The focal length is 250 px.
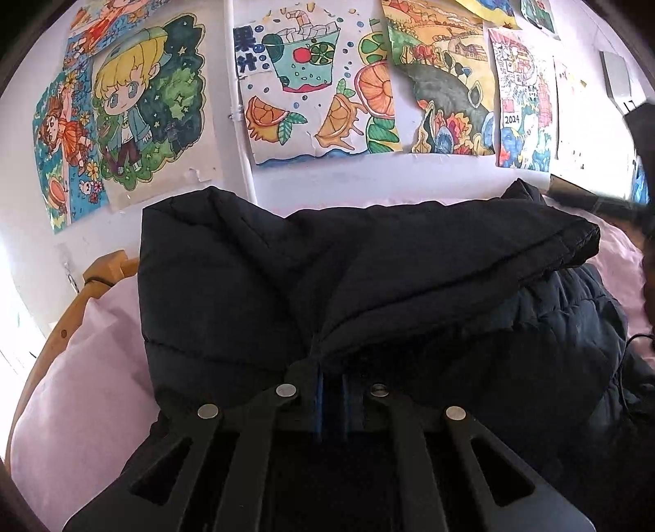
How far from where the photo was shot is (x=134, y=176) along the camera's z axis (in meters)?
0.315

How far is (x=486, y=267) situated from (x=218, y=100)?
16.26 inches

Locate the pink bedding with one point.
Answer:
(82, 389)

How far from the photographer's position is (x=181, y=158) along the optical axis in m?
0.328

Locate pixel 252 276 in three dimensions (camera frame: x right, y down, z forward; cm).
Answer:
(-5.2, 0.2, 16.3)

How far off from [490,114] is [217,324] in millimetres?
627

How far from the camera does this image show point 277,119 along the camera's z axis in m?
0.329

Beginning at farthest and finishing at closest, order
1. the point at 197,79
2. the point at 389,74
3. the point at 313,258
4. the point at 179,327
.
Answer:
the point at 389,74
the point at 197,79
the point at 313,258
the point at 179,327

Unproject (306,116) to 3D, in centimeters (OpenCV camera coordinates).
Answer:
(-3.5, -24.7, 33.5)

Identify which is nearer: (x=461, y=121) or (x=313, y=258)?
(x=313, y=258)

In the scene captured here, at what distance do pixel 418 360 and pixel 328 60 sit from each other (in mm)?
430

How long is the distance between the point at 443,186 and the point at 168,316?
522 mm

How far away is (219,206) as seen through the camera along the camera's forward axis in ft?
0.573

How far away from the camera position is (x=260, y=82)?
0.956ft

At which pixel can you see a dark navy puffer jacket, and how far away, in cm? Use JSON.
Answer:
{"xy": [369, 266], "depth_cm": 13.3}

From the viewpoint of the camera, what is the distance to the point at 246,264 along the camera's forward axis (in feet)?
0.544

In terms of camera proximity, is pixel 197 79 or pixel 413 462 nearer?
pixel 413 462

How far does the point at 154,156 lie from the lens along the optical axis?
1.014 ft

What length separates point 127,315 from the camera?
188 millimetres
